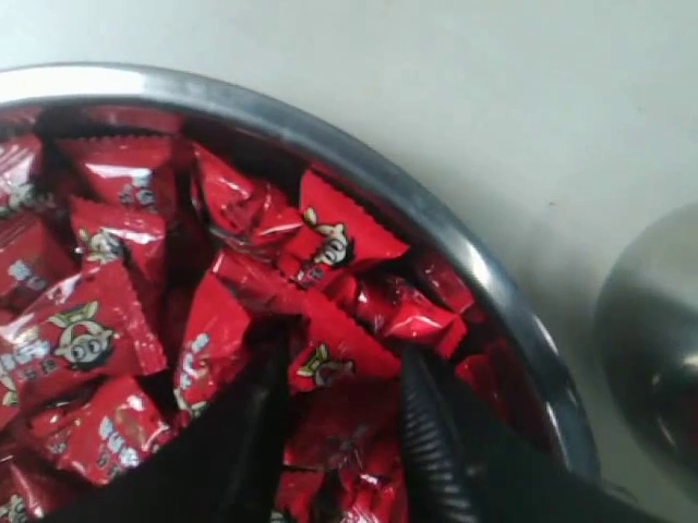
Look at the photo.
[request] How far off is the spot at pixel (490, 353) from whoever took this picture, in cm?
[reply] 13.3 centimetres
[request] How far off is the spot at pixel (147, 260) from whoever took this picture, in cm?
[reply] 13.3 centimetres
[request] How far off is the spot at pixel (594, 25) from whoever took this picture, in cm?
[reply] 14.4 centimetres
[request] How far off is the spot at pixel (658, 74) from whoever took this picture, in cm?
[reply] 14.4 centimetres
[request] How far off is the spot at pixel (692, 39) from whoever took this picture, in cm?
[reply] 14.2 centimetres
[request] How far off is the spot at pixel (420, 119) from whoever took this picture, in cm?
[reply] 15.0 centimetres
